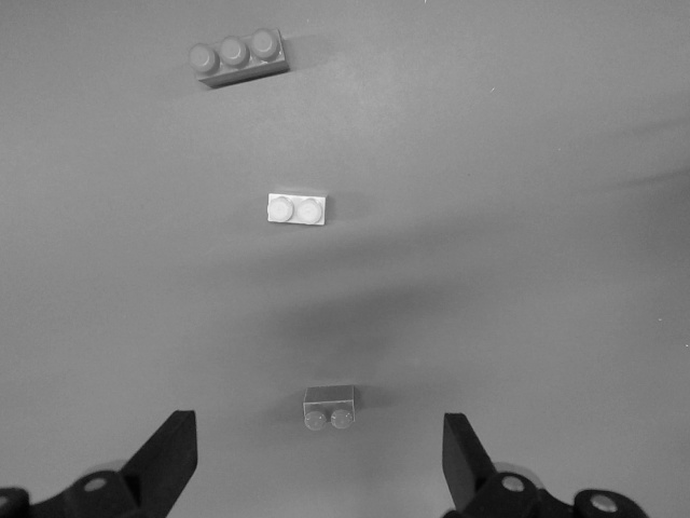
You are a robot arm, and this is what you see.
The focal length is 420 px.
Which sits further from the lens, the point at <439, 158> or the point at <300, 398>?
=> The point at <300, 398> lies farther out.
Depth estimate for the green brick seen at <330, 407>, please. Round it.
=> Somewhere near 51 centimetres.
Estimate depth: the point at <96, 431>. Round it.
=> 57 centimetres or so.
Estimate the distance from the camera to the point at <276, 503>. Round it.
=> I'd estimate 60 centimetres.
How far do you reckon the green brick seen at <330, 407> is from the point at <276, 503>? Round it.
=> About 21 centimetres, straight-line.
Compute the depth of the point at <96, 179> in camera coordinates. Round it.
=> Depth: 49 centimetres.
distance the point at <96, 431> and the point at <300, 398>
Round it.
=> Approximately 29 centimetres.
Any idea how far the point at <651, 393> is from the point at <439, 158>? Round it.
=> 43 centimetres or so.
